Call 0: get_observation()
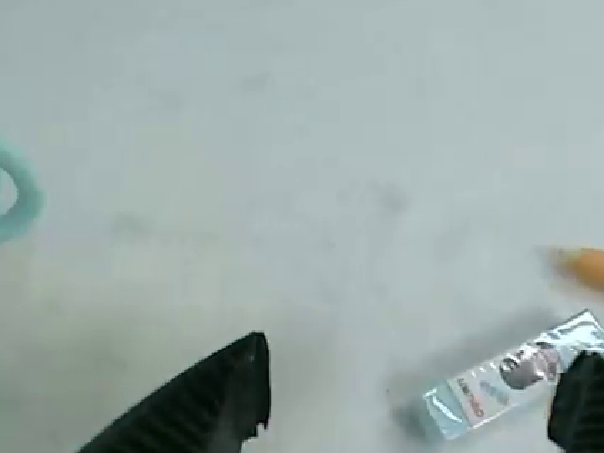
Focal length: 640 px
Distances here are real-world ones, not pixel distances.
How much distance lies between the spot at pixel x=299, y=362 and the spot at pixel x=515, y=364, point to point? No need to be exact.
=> 3 inches
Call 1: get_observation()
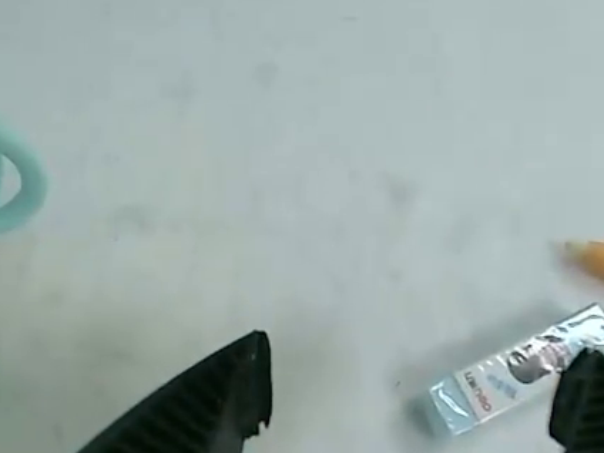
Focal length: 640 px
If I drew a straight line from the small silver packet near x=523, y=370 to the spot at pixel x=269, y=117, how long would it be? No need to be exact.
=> 5 inches
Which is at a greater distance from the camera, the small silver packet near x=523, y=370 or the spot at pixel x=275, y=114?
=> The spot at pixel x=275, y=114
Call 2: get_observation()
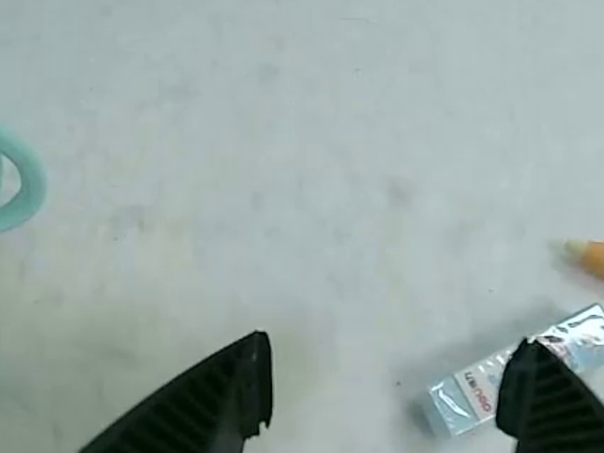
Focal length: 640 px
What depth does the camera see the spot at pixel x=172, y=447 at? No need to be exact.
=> 4 inches
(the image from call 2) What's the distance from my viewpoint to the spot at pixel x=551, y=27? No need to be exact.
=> 10 inches
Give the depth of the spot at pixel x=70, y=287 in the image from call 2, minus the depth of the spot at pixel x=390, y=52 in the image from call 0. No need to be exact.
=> -2 inches
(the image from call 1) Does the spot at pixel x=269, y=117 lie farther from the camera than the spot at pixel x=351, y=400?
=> Yes
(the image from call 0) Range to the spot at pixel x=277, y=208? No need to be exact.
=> 9 inches
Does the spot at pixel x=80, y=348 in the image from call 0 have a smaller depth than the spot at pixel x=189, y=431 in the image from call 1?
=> No
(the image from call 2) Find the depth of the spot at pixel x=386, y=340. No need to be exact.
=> 8 inches
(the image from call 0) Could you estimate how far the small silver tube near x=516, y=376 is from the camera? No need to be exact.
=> 8 inches
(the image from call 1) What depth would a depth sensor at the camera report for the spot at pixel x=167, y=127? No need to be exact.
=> 9 inches
